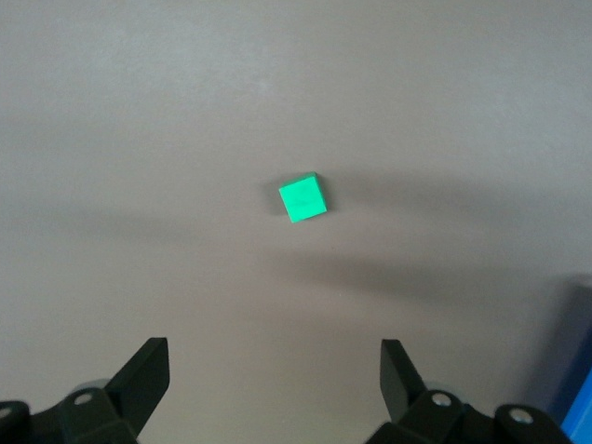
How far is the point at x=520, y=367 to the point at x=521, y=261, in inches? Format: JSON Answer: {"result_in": 4.6}
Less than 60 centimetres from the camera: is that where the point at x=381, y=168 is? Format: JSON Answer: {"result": true}
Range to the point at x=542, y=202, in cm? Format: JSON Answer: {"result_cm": 32.3}
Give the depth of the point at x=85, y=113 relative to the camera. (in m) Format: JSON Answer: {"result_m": 0.340}
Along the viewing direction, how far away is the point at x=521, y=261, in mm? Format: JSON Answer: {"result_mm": 338}
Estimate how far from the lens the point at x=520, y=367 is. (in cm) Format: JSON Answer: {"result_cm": 36.5}
